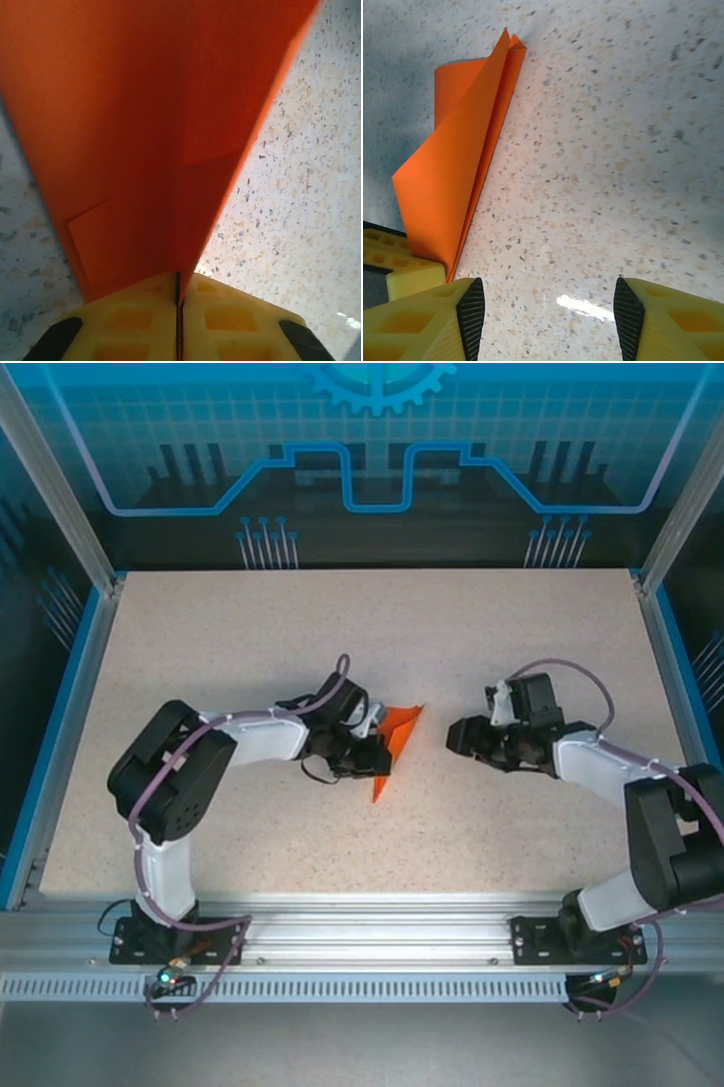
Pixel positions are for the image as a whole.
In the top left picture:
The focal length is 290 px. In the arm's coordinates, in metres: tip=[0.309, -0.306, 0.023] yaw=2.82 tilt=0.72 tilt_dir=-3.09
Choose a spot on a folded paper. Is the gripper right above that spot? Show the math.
Folded paper: at (146, 112)
Going straight down, the gripper lands at: (163, 275)
Gap right in the picture ≈ -0.007 m
Gap up in the picture ≈ 0.055 m
Picture right, in the arm's axes = (cos(yaw), sin(yaw)) = (cos(2.82), sin(2.82)) = (-0.949, 0.316)
Picture up, in the arm's axes = (-sin(yaw), cos(yaw)) = (-0.316, -0.949)
Move = gap right * picture right + gap up * picture up = -0.007 * (-0.949, 0.316) + 0.055 * (-0.316, -0.949) = (-0.011, -0.054) m
Target = tip + move = (0.309, -0.306) + (-0.011, -0.054) = (0.298, -0.360) m
Length of the move = sqrt((-0.011)^2 + (-0.054)^2) = 0.055 m
Lined up (within 0.02 m)? 0.055 >= 0.02, so no
